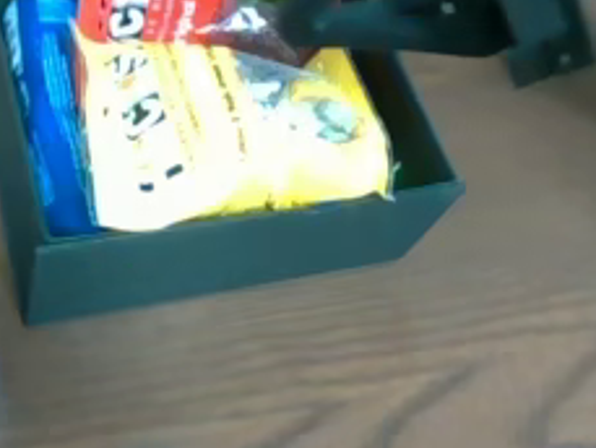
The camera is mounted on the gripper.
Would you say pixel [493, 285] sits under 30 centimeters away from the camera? no
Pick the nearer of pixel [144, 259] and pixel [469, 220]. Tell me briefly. pixel [144, 259]
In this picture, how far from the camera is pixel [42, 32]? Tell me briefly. Its depth is about 41.4 centimeters.
